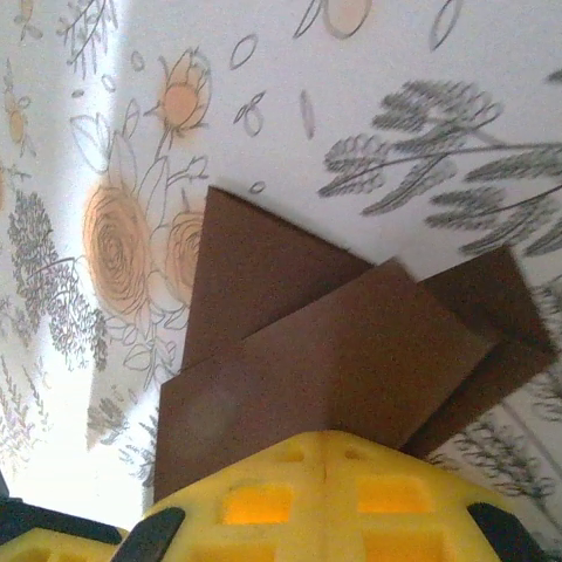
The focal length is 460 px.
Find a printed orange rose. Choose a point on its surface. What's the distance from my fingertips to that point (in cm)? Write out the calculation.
Where the fingertips would meet: pixel (325, 454), depth: about 9.3 cm
Printed orange rose: pixel (117, 233), depth: about 13.6 cm
Ahead = object depth - fingertip depth = 13.6 - 9.3 = 4.3 cm
Right of the fingertips: about -6.1 cm
Down from the fingertips: about -5.0 cm
Total distance = sqrt(ahead^2 + right^2 + down^2) = sqrt(4.3^2 + (-6.1)^2 + (-5.0)^2) = 9.0 cm
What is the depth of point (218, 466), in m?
0.116
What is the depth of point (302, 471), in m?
0.073
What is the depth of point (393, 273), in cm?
7.6
